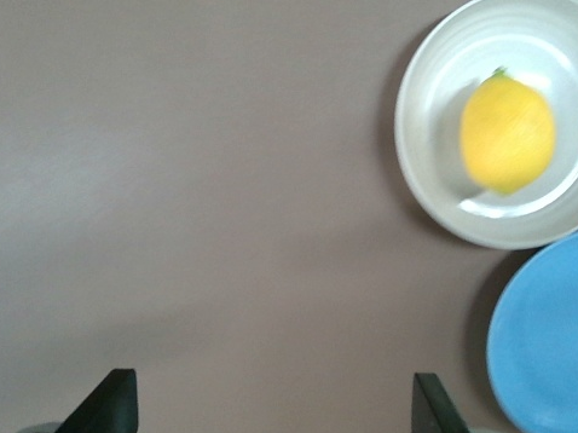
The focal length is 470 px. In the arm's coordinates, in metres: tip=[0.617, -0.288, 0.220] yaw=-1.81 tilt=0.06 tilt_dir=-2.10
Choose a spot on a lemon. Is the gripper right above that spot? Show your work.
Lemon: at (507, 127)
Spot straight below the gripper: (276, 265)
Gap right in the image ≈ 0.161 m
Gap up in the image ≈ 0.104 m
Image right, in the arm's axes = (cos(yaw), sin(yaw)) = (cos(-1.81), sin(-1.81)) = (-0.237, -0.972)
Image up, in the arm's axes = (-sin(yaw), cos(yaw)) = (0.972, -0.237)
Move = gap right * image right + gap up * image up = 0.161 * (-0.237, -0.972) + 0.104 * (0.972, -0.237) = (0.063, -0.181) m
Target = tip + move = (0.617, -0.288) + (0.063, -0.181) = (0.680, -0.469) m
Length of the move = sqrt(0.063^2 + (-0.181)^2) = 0.192 m
Lined up (within 0.02 m)? 0.192 >= 0.02, so no
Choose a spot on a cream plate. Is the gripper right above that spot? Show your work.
Cream plate: at (555, 42)
Spot straight below the gripper: (276, 265)
Gap right in the image ≈ 0.224 m
Gap up in the image ≈ 0.173 m
Image right, in the arm's axes = (cos(yaw), sin(yaw)) = (cos(-1.81), sin(-1.81)) = (-0.237, -0.972)
Image up, in the arm's axes = (-sin(yaw), cos(yaw)) = (0.972, -0.237)
Move = gap right * image right + gap up * image up = 0.224 * (-0.237, -0.972) + 0.173 * (0.972, -0.237) = (0.115, -0.259) m
Target = tip + move = (0.617, -0.288) + (0.115, -0.259) = (0.732, -0.547) m
Length of the move = sqrt(0.115^2 + (-0.259)^2) = 0.283 m
Lined up (within 0.02 m)? 0.283 >= 0.02, so no
